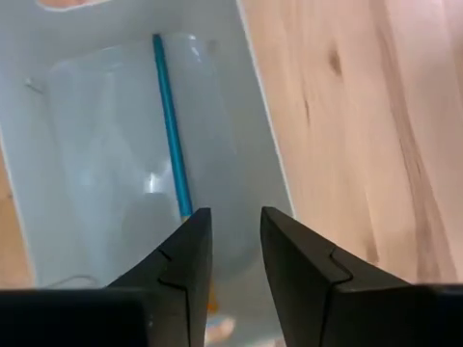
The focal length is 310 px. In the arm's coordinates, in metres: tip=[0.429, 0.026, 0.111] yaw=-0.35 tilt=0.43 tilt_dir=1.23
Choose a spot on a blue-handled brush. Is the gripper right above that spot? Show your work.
Blue-handled brush: pixel (173, 135)
Going straight down, the gripper lands at: (230, 212)
Offset right in the image ≈ -0.040 m
Offset up in the image ≈ 0.055 m
Image right, in the arm's axes = (cos(yaw), sin(yaw)) = (cos(-0.35), sin(-0.35)) = (0.939, -0.343)
Image up, in the arm's axes = (-sin(yaw), cos(yaw)) = (0.343, 0.939)
Move = offset right × image right + offset up × image up = -0.040 × (0.939, -0.343) + 0.055 × (0.343, 0.939) = (-0.019, 0.065) m
Target = tip + move = (0.429, 0.026) + (-0.019, 0.065) = (0.410, 0.091) m
Length of the move = √((-0.019)² + 0.065²) = 0.068 m
Lined up (within 0.02 m)? 0.068 ≥ 0.02, so no
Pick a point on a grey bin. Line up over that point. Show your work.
Grey bin: pixel (65, 212)
Going straight down, the gripper lands at: (230, 212)
Offset right in the image ≈ -0.111 m
Offset up in the image ≈ 0.001 m
Image right, in the arm's axes = (cos(yaw), sin(yaw)) = (cos(-0.35), sin(-0.35)) = (0.939, -0.343)
Image up, in the arm's axes = (-sin(yaw), cos(yaw)) = (0.343, 0.939)
Move = offset right × image right + offset up × image up = -0.111 × (0.939, -0.343) + 0.001 × (0.343, 0.939) = (-0.104, 0.039) m
Target = tip + move = (0.429, 0.026) + (-0.104, 0.039) = (0.325, 0.065) m
Length of the move = √((-0.104)² + 0.039²) = 0.111 m
Already lined up (within 0.02 m)? 0.111 ≥ 0.02, so no
